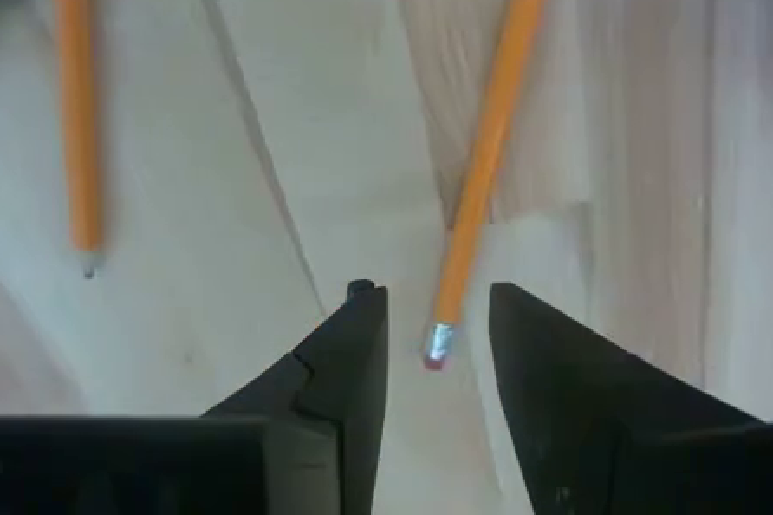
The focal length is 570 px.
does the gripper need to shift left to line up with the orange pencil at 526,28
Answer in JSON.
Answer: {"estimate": false}
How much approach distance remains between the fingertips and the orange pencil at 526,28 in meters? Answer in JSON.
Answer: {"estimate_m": 0.053}
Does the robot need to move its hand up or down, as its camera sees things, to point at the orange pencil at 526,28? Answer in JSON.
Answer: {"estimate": "up"}
